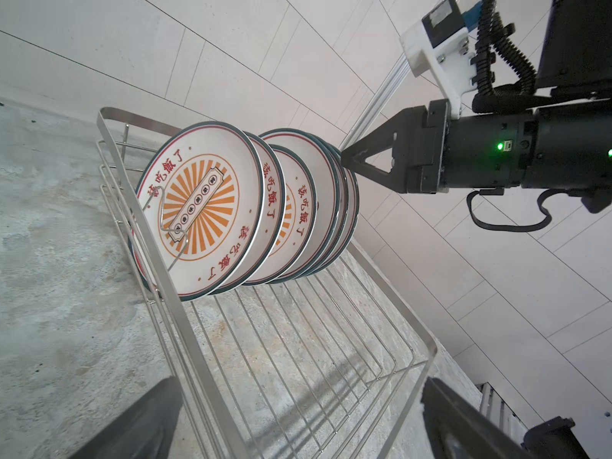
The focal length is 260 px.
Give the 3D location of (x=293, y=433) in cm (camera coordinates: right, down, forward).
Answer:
(-1.3, 20.5, 26.3)

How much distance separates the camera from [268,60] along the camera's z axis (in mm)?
573

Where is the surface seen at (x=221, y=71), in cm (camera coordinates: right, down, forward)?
(-17.4, -29.8, 53.4)

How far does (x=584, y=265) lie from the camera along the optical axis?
1.809ft

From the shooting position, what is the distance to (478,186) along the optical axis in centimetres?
22.3

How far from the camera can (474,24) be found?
20.8cm

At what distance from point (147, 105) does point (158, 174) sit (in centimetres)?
28.2

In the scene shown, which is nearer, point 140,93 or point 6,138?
point 6,138

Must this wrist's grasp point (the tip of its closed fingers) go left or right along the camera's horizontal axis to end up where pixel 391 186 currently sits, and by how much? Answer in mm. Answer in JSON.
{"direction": "right", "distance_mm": 82}

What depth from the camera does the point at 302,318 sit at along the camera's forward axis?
15.56 inches

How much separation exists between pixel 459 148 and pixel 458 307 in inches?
24.04

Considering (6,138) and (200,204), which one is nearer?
(200,204)

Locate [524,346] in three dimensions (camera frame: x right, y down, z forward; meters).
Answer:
(0.517, 0.259, 0.601)

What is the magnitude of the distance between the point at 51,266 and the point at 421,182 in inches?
13.85

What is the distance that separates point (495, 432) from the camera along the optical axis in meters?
0.064

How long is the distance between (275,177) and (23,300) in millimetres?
242

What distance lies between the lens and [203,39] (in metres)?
0.481

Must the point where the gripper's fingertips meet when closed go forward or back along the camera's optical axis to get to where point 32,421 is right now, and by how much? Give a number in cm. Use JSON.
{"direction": "forward", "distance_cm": 7.2}

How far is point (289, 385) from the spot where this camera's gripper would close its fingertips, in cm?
24.3

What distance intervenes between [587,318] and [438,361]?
0.314 meters

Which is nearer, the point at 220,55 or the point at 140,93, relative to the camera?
the point at 140,93

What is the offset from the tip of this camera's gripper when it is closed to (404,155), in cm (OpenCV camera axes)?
(8.9, -11.6, 13.9)

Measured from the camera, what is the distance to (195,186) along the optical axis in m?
0.284

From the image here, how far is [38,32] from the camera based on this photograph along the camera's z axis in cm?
36.2

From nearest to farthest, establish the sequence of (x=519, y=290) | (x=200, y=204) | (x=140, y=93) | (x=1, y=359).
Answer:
1. (x=1, y=359)
2. (x=200, y=204)
3. (x=140, y=93)
4. (x=519, y=290)

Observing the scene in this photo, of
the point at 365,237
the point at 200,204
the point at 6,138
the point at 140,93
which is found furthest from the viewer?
the point at 365,237

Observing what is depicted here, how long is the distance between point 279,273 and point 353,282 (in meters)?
0.314
